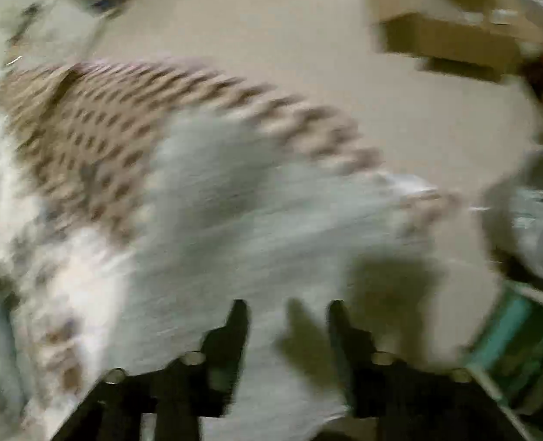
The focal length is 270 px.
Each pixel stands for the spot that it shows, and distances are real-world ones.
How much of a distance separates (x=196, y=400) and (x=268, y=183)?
16.2 cm

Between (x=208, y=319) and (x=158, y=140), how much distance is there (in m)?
0.164

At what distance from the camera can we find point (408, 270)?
7.19 inches

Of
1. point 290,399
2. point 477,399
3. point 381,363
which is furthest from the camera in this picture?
point 290,399

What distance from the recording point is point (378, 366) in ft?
0.233

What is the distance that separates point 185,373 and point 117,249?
193mm

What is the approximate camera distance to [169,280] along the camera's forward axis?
208mm

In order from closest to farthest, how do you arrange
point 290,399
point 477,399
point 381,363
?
point 477,399
point 381,363
point 290,399

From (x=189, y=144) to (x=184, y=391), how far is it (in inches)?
7.69

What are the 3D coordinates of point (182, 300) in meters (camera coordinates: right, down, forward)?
(-0.075, 0.065, 0.206)

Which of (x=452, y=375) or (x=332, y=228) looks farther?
(x=332, y=228)

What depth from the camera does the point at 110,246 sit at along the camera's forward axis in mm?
222

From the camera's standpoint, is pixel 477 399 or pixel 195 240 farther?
pixel 195 240

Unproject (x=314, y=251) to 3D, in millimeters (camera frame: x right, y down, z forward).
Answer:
(31, 22, 190)

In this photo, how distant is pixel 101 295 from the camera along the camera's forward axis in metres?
0.221

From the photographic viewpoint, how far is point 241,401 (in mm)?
185

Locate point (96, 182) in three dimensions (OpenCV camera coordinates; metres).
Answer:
(-0.185, -0.043, 0.236)

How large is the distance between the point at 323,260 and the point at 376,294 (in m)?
0.048

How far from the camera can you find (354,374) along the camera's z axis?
0.072m

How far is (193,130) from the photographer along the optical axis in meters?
0.216

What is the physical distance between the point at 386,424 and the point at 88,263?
28.6cm

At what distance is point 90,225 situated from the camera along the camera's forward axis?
9.16 inches

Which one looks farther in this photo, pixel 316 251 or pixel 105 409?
pixel 316 251
